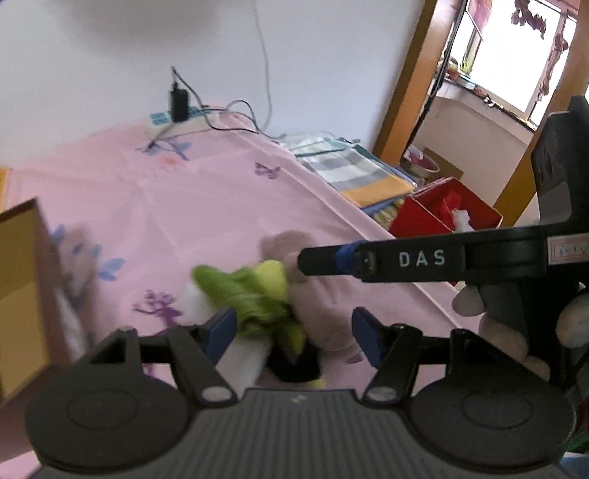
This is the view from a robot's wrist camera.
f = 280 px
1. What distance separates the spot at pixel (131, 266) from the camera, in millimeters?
Somewhere near 292 mm.
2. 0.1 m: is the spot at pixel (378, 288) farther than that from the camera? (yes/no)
yes
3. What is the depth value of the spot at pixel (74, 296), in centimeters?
Approximately 24.2 cm.
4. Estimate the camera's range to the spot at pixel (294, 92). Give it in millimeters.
I'd estimate 827 mm.
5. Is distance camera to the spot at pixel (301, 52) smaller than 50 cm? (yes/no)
no
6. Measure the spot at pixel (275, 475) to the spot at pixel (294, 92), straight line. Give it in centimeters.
They're about 94.5 cm apart.
